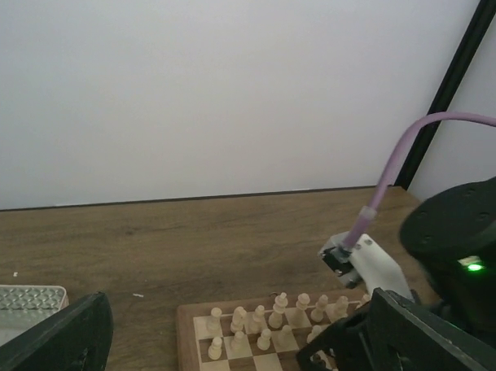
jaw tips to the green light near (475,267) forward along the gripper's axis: 50 millimetres.
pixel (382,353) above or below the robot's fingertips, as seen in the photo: Below.
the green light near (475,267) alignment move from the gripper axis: Right 112 millimetres and down 23 millimetres.
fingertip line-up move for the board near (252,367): Right 16 millimetres and down 266 millimetres.
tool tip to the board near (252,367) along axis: 178 millimetres.
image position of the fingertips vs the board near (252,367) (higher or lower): Higher.
